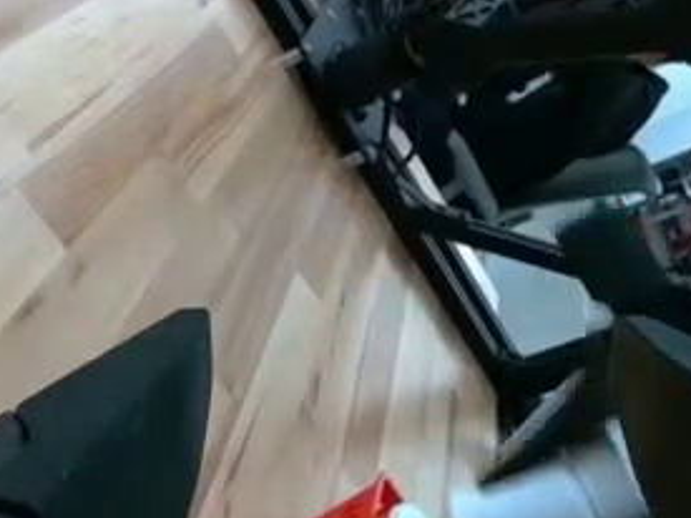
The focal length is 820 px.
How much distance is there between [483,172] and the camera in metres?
2.32

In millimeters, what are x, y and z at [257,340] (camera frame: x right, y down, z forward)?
(-53, 49, 496)

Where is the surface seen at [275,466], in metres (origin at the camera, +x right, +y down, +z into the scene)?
(-0.039, 0.116, 0.464)

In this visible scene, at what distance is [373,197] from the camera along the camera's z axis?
0.76 metres

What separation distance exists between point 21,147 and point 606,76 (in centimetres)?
190.9

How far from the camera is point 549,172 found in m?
2.28

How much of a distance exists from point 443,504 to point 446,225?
0.26 m

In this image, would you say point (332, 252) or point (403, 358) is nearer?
point (332, 252)

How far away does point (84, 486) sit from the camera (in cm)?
6.8

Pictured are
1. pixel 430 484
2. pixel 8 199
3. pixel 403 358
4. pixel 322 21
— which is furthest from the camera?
pixel 322 21

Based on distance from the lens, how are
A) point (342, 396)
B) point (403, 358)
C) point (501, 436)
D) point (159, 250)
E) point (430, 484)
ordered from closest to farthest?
1. point (159, 250)
2. point (342, 396)
3. point (430, 484)
4. point (403, 358)
5. point (501, 436)

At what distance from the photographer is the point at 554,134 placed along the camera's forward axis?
2.19 m

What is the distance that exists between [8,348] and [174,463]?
266mm

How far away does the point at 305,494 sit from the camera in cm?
48.0

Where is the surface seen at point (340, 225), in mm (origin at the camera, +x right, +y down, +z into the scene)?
(-4, -29, 669)

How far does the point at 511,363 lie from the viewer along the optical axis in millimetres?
855

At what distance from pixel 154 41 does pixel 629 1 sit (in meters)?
0.31

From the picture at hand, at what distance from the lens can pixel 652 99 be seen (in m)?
2.12

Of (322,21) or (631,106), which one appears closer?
(322,21)

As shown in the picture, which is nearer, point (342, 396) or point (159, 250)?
point (159, 250)

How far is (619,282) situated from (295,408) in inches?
10.23

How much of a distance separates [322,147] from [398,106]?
0.385 ft

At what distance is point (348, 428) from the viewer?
1.819ft
